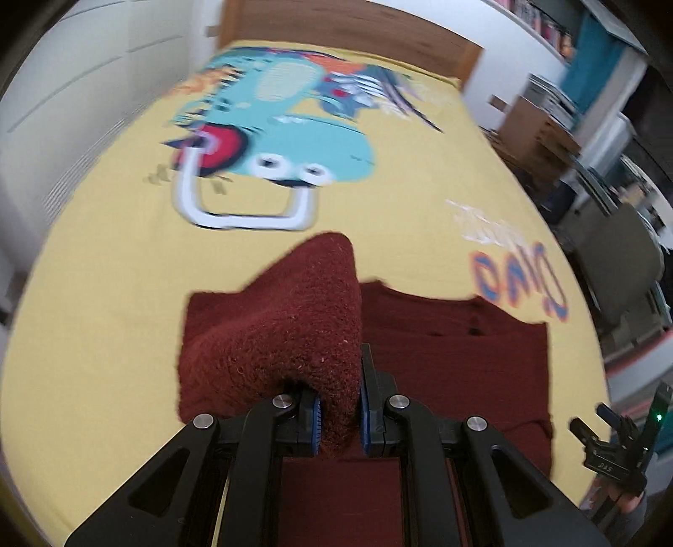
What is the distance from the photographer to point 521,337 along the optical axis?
0.337 m

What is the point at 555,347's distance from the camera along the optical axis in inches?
14.66

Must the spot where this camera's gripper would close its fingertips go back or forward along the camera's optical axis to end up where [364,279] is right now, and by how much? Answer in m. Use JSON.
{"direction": "forward", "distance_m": 0.215}

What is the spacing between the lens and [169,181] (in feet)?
1.194

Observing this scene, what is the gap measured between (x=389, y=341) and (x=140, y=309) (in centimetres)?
31.4

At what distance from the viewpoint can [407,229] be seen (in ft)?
1.376

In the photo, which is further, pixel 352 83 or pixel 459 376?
pixel 352 83

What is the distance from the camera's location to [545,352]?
325mm

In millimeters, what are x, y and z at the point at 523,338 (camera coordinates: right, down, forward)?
(298, 87, 337)

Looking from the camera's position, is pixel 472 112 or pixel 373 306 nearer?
pixel 373 306

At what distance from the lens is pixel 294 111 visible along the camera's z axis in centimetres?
58.6

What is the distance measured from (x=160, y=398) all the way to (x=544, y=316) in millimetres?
643

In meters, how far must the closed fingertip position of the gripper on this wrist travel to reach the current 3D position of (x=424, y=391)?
0.195

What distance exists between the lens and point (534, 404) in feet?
0.942

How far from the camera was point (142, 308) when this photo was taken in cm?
26.0

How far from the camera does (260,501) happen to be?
0.039m

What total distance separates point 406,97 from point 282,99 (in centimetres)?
56.4

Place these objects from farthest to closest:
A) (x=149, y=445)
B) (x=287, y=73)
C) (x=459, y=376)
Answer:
(x=287, y=73) → (x=459, y=376) → (x=149, y=445)

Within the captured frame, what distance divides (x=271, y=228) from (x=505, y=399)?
1.373 feet

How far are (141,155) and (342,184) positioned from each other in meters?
0.455

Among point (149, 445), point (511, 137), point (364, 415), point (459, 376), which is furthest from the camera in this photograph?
point (511, 137)

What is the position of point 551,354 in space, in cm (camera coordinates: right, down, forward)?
(40.9, 13.4, 36.2)

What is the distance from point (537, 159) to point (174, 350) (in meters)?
2.037

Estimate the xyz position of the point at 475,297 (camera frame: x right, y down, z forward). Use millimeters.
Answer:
(208, 19, 355)

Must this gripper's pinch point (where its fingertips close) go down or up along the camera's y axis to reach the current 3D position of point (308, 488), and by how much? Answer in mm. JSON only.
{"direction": "down", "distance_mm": 163}

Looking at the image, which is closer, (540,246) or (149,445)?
(149,445)

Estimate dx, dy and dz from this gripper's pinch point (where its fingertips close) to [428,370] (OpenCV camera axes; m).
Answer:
(0.108, 0.067, 0.156)
